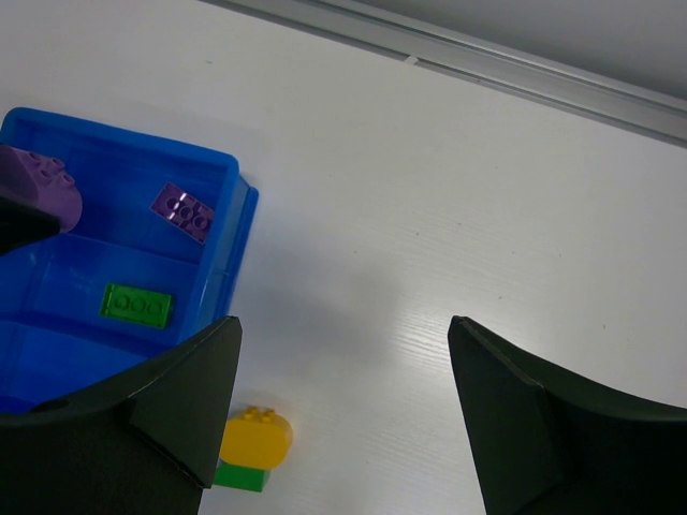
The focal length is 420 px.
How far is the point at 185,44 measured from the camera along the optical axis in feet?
1.406

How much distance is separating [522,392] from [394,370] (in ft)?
1.036

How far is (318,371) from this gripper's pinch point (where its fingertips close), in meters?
0.260

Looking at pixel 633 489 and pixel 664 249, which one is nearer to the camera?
pixel 633 489

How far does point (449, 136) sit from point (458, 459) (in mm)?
305

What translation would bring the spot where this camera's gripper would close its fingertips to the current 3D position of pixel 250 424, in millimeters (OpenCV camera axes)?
(-83, 117, 211)

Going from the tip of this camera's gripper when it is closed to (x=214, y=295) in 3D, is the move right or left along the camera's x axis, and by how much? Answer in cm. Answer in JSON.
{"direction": "left", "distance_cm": 11.4}

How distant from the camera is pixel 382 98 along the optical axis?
418mm

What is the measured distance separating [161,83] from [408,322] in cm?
34.4

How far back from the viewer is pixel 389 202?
408mm

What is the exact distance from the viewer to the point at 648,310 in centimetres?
39.3

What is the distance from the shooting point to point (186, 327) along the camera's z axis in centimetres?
31.8

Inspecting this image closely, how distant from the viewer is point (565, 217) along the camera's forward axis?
403 millimetres

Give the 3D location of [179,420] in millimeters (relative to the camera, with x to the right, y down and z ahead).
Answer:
(-38, 35, 94)

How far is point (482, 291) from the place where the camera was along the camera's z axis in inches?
15.67

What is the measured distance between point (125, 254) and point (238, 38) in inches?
9.68

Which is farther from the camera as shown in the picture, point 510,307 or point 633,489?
point 510,307

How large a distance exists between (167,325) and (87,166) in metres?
0.179

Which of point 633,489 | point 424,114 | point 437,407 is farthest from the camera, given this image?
point 424,114

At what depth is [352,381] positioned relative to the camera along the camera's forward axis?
39.3 centimetres

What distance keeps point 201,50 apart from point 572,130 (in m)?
0.381

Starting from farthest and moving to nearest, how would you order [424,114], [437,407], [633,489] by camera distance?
[424,114] → [437,407] → [633,489]

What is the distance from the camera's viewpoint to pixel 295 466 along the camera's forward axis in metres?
0.387

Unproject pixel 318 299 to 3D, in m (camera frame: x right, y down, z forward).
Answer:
(-0.031, 0.035, 0.400)

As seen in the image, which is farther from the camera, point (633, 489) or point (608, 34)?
point (608, 34)

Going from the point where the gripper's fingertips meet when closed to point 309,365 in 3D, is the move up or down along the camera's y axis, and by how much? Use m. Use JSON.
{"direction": "down", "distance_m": 0.074}

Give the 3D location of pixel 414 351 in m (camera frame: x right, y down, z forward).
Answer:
(0.059, 0.083, 0.394)
